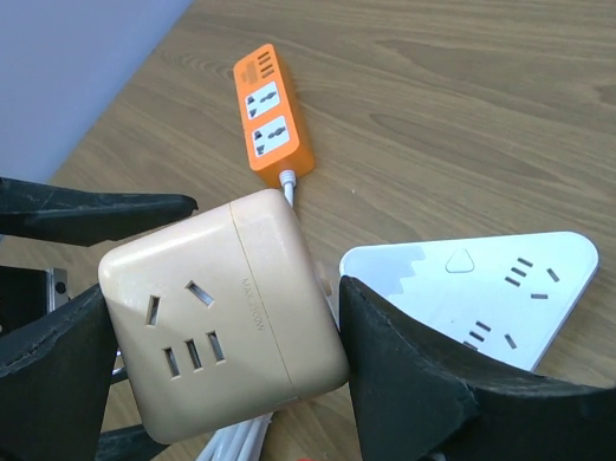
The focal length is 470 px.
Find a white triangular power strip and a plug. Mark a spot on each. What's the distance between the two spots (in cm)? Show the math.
White triangular power strip: pixel (501, 293), depth ≈ 24.4 cm
Plug: pixel (228, 338), depth ≈ 11.9 cm
Difference in the image plane ≈ 13.9 cm
Depth difference = 24.4 - 11.9 = 12.5 cm
Distance = √(difference in the image plane² + depth difference²) = √(13.9² + 12.5²) = 18.7 cm
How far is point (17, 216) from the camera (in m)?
0.191
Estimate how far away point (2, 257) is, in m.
0.644
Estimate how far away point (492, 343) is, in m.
0.238
